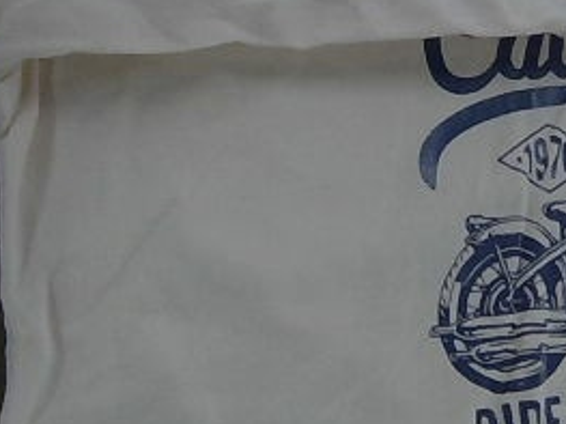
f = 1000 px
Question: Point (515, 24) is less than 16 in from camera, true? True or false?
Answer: True

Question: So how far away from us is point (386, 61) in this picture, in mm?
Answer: 306 mm

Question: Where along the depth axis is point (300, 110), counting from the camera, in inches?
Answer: 11.6 in

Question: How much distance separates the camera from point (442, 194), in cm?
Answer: 30.7 cm

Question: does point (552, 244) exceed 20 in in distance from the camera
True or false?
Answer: False

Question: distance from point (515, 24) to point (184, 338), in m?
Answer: 0.143 m

